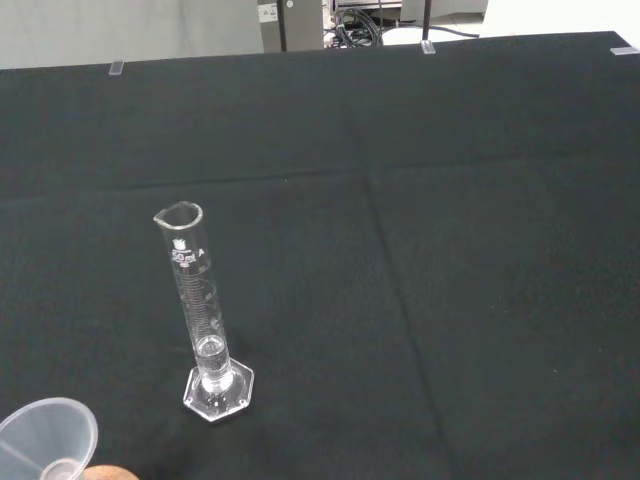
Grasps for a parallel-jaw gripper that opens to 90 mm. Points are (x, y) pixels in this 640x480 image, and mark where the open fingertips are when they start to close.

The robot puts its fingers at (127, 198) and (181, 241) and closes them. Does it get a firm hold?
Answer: No

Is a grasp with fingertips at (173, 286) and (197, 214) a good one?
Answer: Yes

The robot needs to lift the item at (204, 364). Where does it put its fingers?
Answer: [[147, 256], [224, 240]]

